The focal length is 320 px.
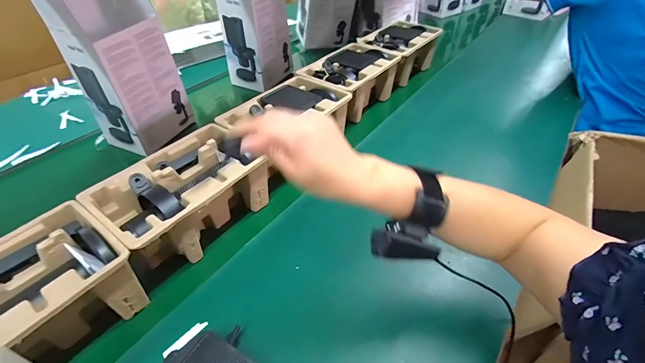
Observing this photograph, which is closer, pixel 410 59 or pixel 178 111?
pixel 178 111

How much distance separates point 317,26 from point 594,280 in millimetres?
976

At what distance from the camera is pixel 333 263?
464 mm

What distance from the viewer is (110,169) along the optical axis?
2.198 ft

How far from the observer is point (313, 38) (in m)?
1.034

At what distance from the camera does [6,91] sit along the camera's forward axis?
1.235 metres

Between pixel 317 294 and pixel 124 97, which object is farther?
pixel 124 97

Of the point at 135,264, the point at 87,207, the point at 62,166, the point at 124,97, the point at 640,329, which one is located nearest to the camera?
the point at 640,329

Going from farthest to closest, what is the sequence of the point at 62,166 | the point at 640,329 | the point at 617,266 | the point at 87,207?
the point at 62,166, the point at 87,207, the point at 617,266, the point at 640,329

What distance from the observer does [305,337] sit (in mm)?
430

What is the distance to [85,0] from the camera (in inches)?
22.99

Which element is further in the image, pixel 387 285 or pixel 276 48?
pixel 276 48

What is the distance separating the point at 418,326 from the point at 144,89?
62.2 cm

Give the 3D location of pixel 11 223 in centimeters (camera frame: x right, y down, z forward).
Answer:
(-57.0, 7.6, 59.1)

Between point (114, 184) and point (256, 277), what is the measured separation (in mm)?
234

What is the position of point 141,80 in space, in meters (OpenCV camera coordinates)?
(-0.339, -0.189, 0.604)

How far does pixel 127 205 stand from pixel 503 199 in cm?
48.4

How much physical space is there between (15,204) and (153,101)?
31.3 cm

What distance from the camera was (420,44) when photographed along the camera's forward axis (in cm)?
81.7

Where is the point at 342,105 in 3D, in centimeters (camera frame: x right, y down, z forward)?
(4.0, -15.0, 63.3)

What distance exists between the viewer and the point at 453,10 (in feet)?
4.468

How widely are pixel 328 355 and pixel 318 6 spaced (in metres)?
0.927

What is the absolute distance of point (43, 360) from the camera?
0.360 meters
